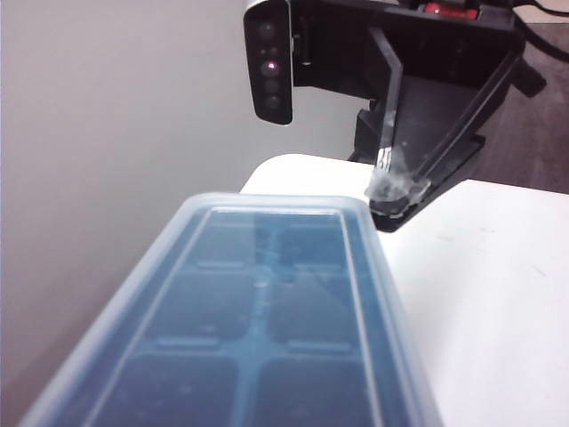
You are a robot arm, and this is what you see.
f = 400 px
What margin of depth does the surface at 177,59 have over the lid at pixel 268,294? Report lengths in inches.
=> 26.8
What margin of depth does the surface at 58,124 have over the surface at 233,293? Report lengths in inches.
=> 19.6
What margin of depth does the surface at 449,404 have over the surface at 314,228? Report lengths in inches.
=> 5.2
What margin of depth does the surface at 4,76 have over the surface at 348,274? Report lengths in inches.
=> 16.0
